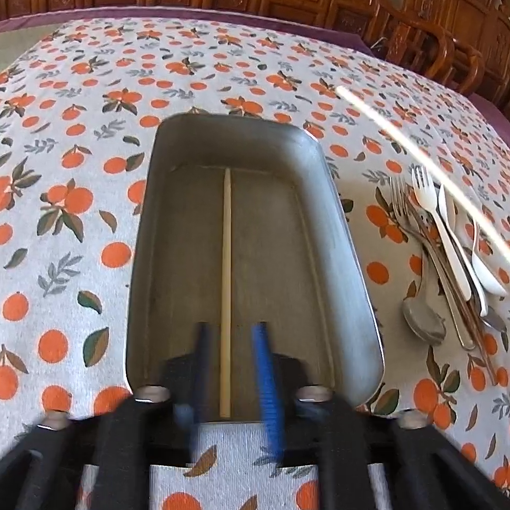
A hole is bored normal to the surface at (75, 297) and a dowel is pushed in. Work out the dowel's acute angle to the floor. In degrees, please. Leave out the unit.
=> 90
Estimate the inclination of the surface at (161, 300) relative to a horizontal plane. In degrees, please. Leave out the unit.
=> 5
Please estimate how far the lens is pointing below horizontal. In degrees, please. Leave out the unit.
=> 54
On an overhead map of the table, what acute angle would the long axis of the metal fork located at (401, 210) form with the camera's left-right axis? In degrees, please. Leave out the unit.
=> 80
